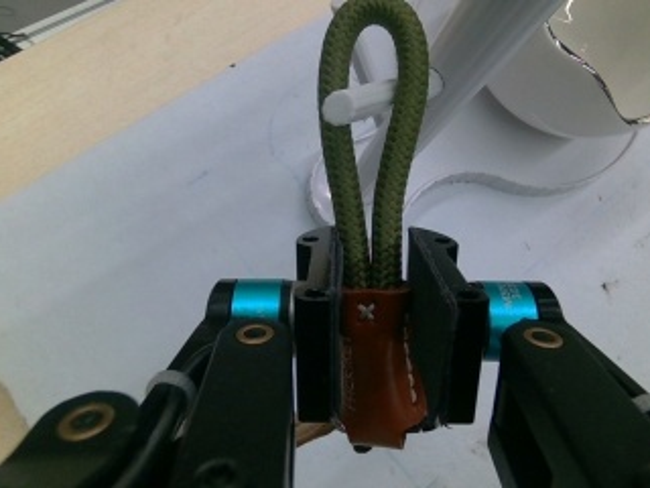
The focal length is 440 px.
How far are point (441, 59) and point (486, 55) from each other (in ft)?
0.043

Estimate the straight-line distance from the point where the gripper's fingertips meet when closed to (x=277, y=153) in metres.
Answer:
0.162

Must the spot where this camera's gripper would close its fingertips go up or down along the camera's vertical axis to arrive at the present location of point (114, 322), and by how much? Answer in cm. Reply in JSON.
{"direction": "down", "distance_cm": 3.3}

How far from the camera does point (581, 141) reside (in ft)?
0.903

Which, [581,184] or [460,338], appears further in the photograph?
[581,184]

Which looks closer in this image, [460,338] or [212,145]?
[460,338]

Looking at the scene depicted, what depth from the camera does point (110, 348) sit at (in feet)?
0.746

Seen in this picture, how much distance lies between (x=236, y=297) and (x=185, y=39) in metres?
0.258

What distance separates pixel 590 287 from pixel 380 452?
0.164 m

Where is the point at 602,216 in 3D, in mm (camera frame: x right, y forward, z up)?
(181, 283, 18)

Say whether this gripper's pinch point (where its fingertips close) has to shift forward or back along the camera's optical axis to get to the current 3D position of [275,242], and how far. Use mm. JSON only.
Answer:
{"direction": "forward", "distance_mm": 136}

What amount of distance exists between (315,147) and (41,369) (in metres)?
0.186

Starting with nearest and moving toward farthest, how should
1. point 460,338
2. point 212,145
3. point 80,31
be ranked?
point 460,338
point 212,145
point 80,31

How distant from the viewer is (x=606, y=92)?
0.198 metres

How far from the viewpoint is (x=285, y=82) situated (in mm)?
267

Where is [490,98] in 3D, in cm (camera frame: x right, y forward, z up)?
(10.2, 27.0, 9.0)

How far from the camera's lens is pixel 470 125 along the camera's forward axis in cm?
26.5

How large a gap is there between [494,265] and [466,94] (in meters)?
0.164

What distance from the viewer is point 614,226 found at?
0.928 ft

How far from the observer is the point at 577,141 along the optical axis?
275mm

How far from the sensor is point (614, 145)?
0.915ft

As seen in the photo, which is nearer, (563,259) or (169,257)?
(169,257)

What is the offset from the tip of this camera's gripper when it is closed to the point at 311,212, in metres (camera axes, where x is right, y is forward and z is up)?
(-0.019, 0.138, 0.025)

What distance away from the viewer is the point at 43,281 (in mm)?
229

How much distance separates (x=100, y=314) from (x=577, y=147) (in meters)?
0.296

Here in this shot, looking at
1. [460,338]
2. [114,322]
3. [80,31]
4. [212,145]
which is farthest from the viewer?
[80,31]

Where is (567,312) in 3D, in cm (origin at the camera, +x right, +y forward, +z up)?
(14.9, 26.6, -4.2)
